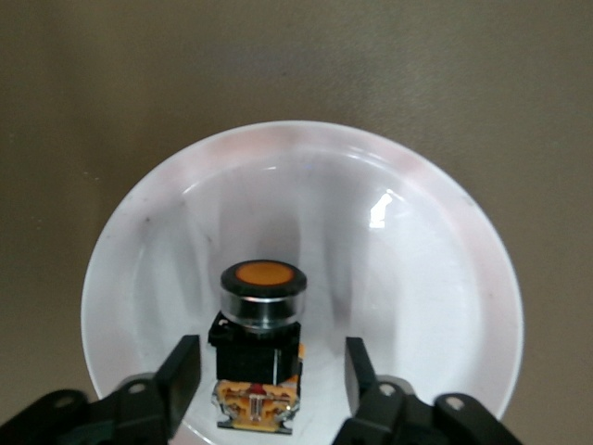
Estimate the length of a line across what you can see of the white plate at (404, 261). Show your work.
Real span ≈ 17.7 cm
Edges: (85, 283), (516, 283)
Span in pixels = 516 − 85 = 431 px
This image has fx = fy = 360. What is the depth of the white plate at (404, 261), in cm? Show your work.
Distance = focal length × real span ÷ span in pixels = 360 × 17.7 ÷ 431 = 14.8 cm
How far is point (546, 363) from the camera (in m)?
0.169
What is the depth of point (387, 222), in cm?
15.3
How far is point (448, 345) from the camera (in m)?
0.162
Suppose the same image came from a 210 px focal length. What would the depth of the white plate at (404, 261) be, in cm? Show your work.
Distance = focal length × real span ÷ span in pixels = 210 × 17.7 ÷ 431 = 8.6 cm
